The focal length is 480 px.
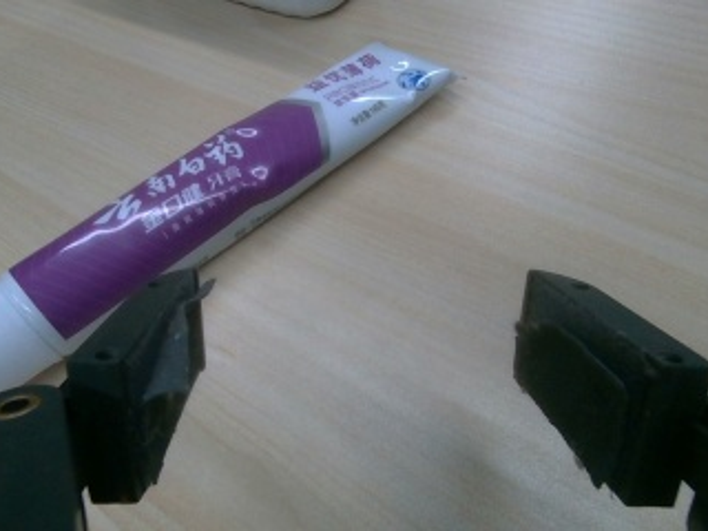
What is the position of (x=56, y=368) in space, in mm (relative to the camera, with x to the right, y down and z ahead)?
(-87, 30, 134)

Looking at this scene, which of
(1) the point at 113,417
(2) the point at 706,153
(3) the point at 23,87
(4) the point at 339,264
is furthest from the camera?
(3) the point at 23,87

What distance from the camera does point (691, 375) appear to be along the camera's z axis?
66 millimetres

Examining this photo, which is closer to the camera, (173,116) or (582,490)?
(582,490)

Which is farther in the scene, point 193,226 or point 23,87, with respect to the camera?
point 23,87

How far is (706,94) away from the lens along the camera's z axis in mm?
205

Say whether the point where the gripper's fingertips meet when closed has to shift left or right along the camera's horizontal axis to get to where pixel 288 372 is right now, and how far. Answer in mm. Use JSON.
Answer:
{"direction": "left", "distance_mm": 19}

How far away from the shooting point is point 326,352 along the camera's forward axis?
145 mm

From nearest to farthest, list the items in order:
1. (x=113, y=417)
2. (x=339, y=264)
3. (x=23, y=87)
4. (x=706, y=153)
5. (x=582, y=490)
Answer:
(x=113, y=417), (x=582, y=490), (x=339, y=264), (x=706, y=153), (x=23, y=87)

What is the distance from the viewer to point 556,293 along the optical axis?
0.284 ft

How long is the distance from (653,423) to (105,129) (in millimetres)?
216

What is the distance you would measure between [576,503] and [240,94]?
193mm

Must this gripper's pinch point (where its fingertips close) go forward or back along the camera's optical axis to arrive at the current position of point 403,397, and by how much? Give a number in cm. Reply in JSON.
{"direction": "forward", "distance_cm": 2.5}

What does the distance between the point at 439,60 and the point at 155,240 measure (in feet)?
0.502

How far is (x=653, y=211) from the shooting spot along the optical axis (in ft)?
0.568

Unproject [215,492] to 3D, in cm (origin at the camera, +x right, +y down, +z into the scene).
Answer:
(-3.6, 6.0, 12.4)

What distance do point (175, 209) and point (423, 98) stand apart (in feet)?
0.349

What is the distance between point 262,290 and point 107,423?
94 millimetres

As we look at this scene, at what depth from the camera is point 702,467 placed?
68 millimetres

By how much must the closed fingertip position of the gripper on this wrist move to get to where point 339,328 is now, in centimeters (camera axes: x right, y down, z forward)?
(-0.4, 1.3, 3.7)

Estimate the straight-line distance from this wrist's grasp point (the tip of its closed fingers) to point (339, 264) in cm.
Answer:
5.0

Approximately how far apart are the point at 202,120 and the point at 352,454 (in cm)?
15.0

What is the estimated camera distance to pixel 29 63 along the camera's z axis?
22.9 centimetres

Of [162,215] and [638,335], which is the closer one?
[638,335]

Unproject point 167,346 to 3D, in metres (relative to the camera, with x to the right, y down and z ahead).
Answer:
(-0.030, 0.013, 0.076)

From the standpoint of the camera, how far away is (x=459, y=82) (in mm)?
212

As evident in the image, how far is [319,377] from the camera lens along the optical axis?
0.462ft
